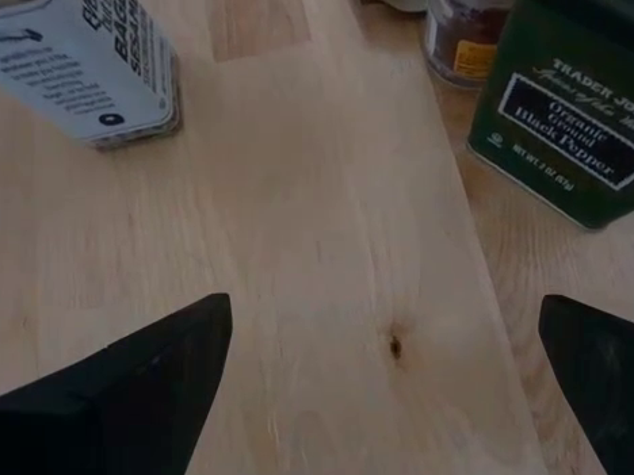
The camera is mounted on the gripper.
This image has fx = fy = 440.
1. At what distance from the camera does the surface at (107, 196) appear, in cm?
about 18.6 centimetres
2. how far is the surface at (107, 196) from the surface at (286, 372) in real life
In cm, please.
about 10.4 centimetres
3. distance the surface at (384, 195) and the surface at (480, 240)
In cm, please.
about 3.9 centimetres
